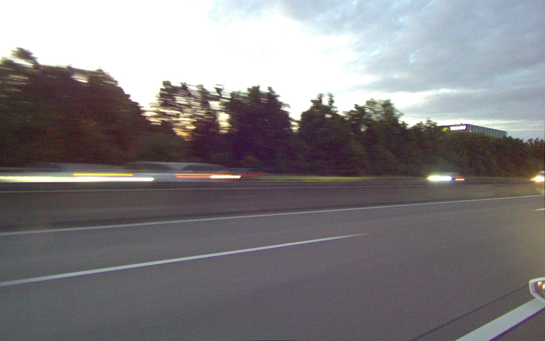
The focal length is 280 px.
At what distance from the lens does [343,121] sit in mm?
55436

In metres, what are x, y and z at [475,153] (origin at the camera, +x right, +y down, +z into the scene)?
(53.49, -4.84, 74.39)

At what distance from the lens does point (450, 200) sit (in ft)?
51.7

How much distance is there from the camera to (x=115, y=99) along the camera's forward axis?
3034cm

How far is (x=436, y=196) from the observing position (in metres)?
15.9

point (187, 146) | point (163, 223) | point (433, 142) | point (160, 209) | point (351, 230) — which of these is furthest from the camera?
point (433, 142)

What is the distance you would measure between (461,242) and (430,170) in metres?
63.0

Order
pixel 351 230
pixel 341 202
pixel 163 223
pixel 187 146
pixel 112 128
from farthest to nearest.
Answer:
pixel 187 146 → pixel 112 128 → pixel 341 202 → pixel 163 223 → pixel 351 230

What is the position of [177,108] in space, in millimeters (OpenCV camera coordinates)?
(-12903, -8140, 37110)

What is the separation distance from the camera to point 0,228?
6.49 meters

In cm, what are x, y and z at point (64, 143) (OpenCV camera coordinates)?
(-2075, -276, 2758)

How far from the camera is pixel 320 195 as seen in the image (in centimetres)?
1161

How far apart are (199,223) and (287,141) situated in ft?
127

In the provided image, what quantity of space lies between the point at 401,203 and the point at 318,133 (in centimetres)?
3117

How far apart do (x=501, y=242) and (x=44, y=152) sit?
109 ft

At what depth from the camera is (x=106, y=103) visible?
2967 cm

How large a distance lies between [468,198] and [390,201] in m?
7.19

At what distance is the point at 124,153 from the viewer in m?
32.5

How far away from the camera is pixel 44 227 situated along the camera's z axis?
6.86 meters

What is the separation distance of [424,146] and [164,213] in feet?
225

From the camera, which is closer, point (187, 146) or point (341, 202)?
point (341, 202)

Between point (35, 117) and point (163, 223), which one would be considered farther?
point (35, 117)

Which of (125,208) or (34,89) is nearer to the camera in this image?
(125,208)
